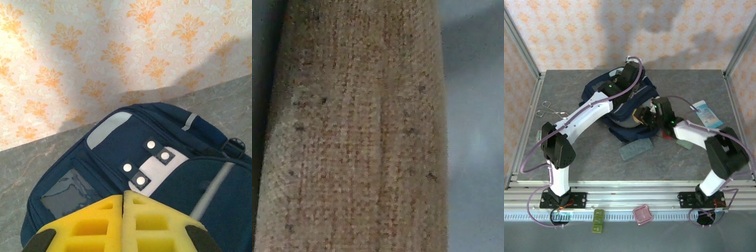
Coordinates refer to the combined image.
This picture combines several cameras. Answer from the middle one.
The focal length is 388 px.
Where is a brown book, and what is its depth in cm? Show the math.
Pixel: (347, 183)
Opposite edges: (262, 173), (445, 173)
Apparent span = 445 − 262 = 183 px
True span ≈ 2.8 cm
Distance = focal length × true span ÷ apparent span = 388 × 2.8 ÷ 183 = 5.9 cm
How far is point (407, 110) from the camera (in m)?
0.060
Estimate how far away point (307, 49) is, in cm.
5.9
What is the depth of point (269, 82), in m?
0.062
